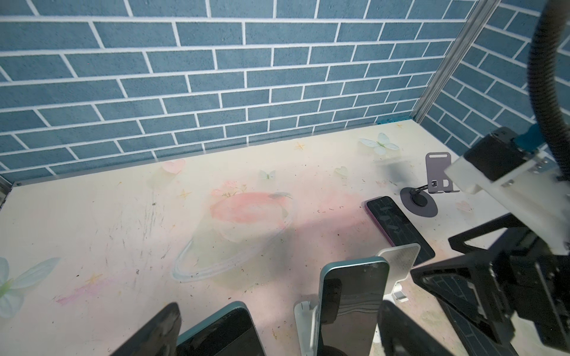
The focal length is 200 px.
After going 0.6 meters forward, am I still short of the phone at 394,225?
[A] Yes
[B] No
B
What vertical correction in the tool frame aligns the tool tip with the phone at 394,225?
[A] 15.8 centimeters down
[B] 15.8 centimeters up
A
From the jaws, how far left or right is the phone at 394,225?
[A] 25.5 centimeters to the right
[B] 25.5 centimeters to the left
A
